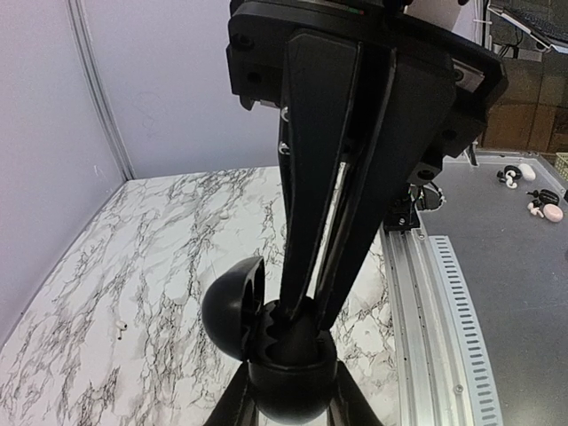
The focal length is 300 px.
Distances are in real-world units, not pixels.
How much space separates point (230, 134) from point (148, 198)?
10.89 inches

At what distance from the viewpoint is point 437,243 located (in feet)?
1.55

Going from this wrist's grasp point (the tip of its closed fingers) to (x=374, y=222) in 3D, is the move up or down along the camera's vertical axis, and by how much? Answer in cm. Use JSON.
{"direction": "up", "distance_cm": 5.2}

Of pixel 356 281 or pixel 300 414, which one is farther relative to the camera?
pixel 356 281

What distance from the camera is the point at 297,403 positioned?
64 millimetres

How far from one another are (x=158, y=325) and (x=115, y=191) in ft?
1.85

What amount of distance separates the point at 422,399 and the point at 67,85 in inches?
39.08

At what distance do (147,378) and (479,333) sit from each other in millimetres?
457

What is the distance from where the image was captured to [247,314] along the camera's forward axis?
0.08m

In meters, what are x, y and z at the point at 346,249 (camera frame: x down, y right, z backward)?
(0.008, 0.014, -0.074)

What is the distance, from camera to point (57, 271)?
1.760 ft

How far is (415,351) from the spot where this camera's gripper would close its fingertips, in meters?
0.31

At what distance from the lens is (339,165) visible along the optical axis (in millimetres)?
70

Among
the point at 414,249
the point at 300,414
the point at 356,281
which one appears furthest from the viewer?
the point at 414,249

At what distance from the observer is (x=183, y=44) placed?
63.3 cm

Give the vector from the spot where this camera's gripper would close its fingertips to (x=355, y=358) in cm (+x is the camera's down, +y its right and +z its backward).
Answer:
(12.0, 8.1, -24.6)

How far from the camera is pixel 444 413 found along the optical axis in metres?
0.26

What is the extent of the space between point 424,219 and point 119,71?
0.86 meters

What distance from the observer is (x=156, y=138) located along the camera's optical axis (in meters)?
0.81

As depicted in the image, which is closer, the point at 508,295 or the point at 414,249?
the point at 508,295

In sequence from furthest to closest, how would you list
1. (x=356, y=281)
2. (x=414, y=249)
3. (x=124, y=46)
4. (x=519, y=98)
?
(x=519, y=98) → (x=124, y=46) → (x=414, y=249) → (x=356, y=281)

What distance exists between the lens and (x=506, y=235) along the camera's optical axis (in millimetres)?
462

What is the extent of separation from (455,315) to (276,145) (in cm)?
59.7

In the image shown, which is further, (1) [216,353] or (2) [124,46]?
(2) [124,46]

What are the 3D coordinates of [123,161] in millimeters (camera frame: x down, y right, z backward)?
(-186, -532, -851)

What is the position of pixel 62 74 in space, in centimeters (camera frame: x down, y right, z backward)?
(-38.2, -60.2, -57.4)

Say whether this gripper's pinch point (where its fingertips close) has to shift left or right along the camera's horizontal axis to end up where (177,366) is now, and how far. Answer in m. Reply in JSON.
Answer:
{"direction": "left", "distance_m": 0.152}
